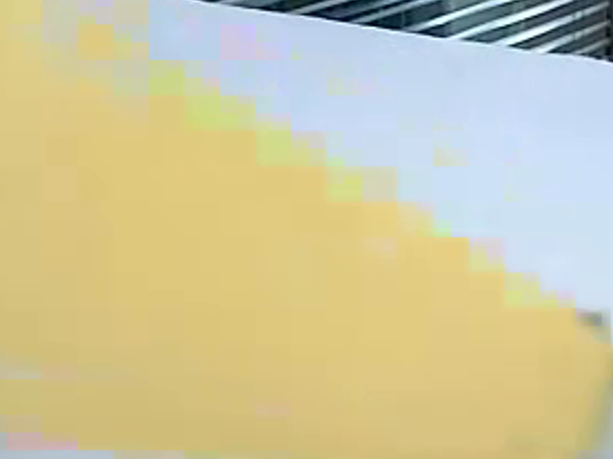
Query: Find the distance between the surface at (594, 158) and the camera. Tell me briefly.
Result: The depth is 34.8 centimeters.
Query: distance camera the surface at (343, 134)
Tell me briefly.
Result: Looks like 38.9 centimeters.
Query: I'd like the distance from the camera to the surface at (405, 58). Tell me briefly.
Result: It's roughly 46.2 centimeters from the lens.
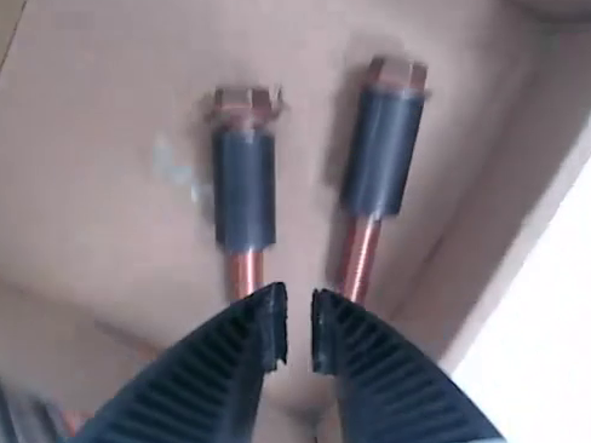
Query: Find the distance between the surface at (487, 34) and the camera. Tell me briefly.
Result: The depth is 17.2 centimeters.
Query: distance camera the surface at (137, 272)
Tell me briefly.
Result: Looks like 19.6 centimeters.
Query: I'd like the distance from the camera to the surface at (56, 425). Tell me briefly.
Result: It's roughly 20.2 centimeters from the lens.
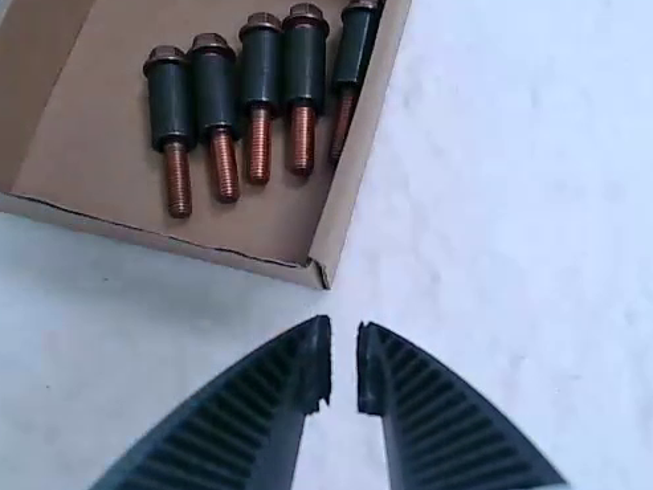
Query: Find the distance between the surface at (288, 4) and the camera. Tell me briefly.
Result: The depth is 28.3 centimeters.
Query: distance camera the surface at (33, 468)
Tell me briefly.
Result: Looks like 23.5 centimeters.
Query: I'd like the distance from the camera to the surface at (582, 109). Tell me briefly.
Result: It's roughly 25.2 centimeters from the lens.
